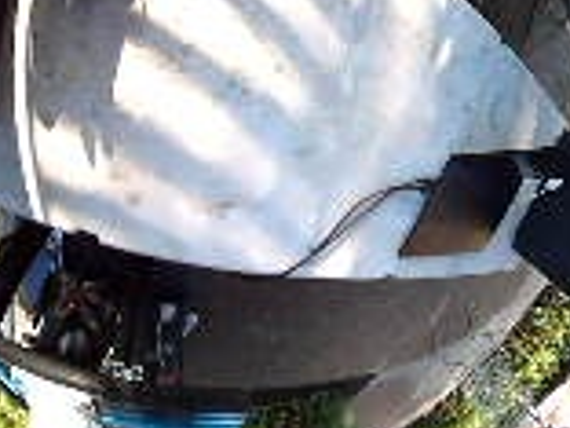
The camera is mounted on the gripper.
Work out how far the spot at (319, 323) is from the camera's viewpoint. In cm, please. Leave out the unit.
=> 149.2
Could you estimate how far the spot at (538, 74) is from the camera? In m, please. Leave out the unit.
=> 0.942
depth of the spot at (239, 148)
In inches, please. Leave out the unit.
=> 14.3
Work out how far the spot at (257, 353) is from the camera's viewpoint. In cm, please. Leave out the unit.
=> 152.0
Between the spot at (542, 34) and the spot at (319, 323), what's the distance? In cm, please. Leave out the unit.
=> 195.9
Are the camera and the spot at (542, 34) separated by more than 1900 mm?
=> No
